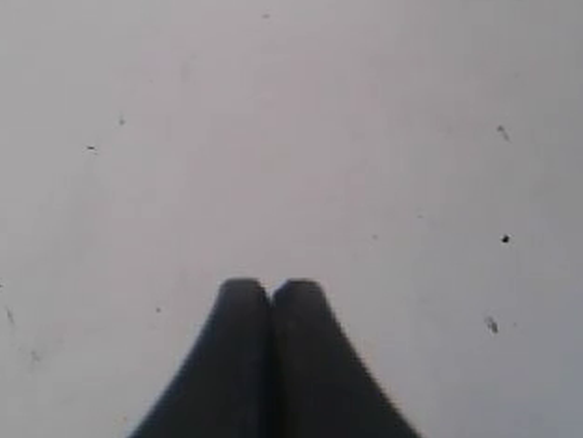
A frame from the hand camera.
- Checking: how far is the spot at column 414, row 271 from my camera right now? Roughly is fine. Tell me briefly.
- From the viewpoint of this photo, the spot at column 414, row 271 is 0.30m away.
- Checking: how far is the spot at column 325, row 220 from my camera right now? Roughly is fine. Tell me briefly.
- From the viewpoint of this photo, the spot at column 325, row 220 is 0.31m away.
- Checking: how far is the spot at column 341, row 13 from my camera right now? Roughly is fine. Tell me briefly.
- From the viewpoint of this photo, the spot at column 341, row 13 is 0.39m away.
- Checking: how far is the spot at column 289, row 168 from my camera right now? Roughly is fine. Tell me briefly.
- From the viewpoint of this photo, the spot at column 289, row 168 is 0.33m away.
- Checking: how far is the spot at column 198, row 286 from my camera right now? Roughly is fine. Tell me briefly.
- From the viewpoint of this photo, the spot at column 198, row 286 is 0.30m away.
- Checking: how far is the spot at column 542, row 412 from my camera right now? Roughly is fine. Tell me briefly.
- From the viewpoint of this photo, the spot at column 542, row 412 is 0.26m away.
